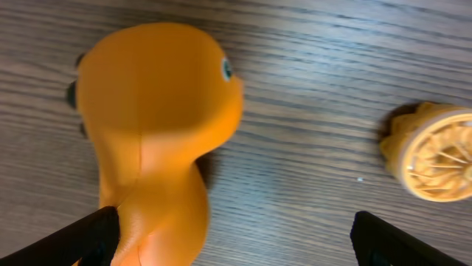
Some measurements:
1. Please report the left/right offset of the orange dinosaur toy at <155, 140> from the gripper. Use inches.
Left: 1.2 in.
2. In the camera's picture, would you move the gripper up or down to point at the orange dinosaur toy at <155, 140>?
Up.
3. Along the line the hand is pointing, how far ahead of the fingertips does the orange dinosaur toy at <155, 140> lie, in inches?
Around 0.5 in.
